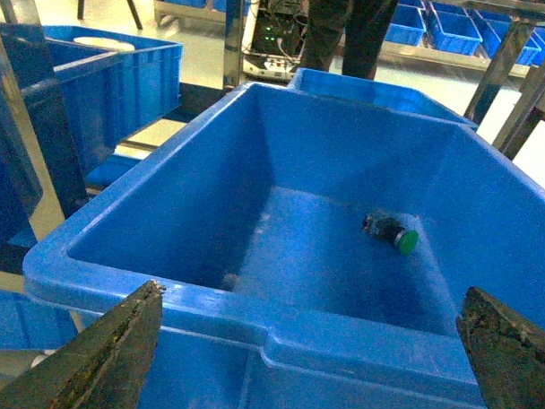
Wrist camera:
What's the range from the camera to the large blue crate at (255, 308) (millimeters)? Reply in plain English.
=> The large blue crate at (255, 308) sits 154 mm from the camera.
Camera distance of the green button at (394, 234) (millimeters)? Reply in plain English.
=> Relative to the camera, the green button at (394, 234) sits at a depth of 509 mm.
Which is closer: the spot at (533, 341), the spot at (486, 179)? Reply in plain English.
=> Checking the spot at (533, 341) against the spot at (486, 179), the one with less depth is the spot at (533, 341).
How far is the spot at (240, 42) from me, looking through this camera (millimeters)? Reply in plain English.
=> The estimated depth of the spot at (240, 42) from the camera is 913 mm.
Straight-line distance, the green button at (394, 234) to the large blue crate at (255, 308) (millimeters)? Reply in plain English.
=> As the crow flies, the green button at (394, 234) to the large blue crate at (255, 308) is 399 mm.
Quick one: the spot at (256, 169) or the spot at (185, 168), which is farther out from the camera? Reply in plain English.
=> Of the pair the spot at (185, 168) and the spot at (256, 169), the one farther out is the spot at (256, 169).
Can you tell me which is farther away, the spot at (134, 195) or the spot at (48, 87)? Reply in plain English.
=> Depth comparison of the spot at (134, 195) and the spot at (48, 87): the farther is the spot at (48, 87).
